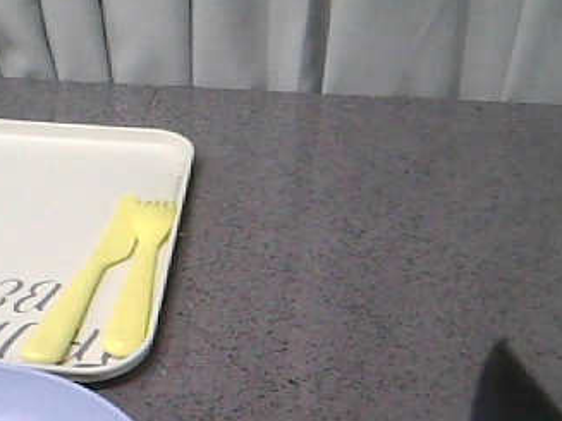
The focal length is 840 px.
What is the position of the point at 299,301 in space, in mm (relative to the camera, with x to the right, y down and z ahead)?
(11, 52, 484)

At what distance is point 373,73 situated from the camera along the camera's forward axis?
720mm

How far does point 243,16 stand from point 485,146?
21.8 cm

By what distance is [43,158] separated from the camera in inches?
23.51

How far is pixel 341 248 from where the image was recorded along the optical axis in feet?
1.746

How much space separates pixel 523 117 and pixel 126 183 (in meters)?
0.332

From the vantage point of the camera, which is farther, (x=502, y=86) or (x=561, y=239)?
(x=502, y=86)

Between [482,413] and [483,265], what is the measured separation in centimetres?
43.0

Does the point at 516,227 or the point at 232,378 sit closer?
the point at 232,378

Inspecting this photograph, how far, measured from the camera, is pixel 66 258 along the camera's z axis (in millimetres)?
498

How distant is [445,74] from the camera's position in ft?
2.373

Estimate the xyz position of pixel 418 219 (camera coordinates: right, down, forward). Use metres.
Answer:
(0.089, 0.006, 0.567)

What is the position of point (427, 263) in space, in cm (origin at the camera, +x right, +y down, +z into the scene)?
(8.8, 3.2, 52.6)

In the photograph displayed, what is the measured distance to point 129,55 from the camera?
2.345ft

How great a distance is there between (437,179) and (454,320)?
0.156 m

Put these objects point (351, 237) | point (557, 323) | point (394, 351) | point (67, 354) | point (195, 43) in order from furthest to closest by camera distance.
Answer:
point (195, 43) > point (351, 237) > point (557, 323) > point (394, 351) > point (67, 354)

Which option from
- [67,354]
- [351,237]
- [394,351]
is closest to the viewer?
[67,354]

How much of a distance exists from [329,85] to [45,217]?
11.52 inches

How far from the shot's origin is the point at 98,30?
705 millimetres

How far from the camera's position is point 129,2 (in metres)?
0.687

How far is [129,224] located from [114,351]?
11.7cm

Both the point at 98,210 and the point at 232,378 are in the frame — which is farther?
the point at 98,210

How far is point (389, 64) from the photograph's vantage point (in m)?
0.717
